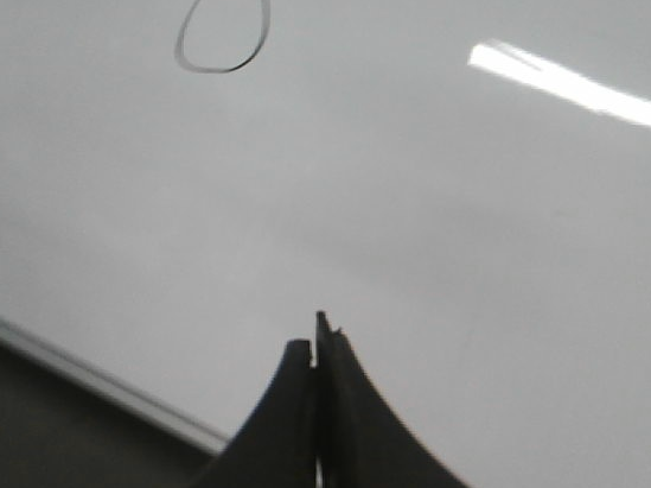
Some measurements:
(1) how far is point (278, 331) from point (33, 203) in real life
(A) 224 mm
(B) 415 mm
Solution: (A)
(2) how far is point (620, 342) from point (281, 246) in real life
(A) 407 mm
(B) 223 mm
Solution: (B)
(3) how far is point (636, 405) from point (308, 32) in real life
(A) 146 mm
(B) 655 mm
(C) 309 mm
(D) 1389 mm
Solution: (C)
(4) What's the distance from my viewpoint to point (278, 331)?
(A) 1388 mm
(B) 429 mm
(C) 772 mm
(D) 2497 mm
Solution: (B)
